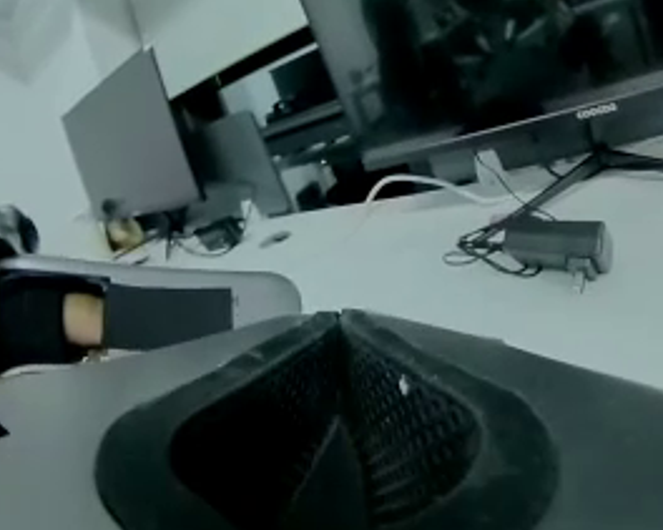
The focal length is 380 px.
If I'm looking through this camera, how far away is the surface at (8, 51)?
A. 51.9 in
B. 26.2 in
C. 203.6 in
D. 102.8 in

A.

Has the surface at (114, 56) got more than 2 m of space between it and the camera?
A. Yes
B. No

B.

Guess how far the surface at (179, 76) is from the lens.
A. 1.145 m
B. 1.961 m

A.

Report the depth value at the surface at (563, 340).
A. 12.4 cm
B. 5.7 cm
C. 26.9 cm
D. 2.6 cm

C.

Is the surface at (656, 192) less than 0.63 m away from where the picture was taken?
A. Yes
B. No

A.

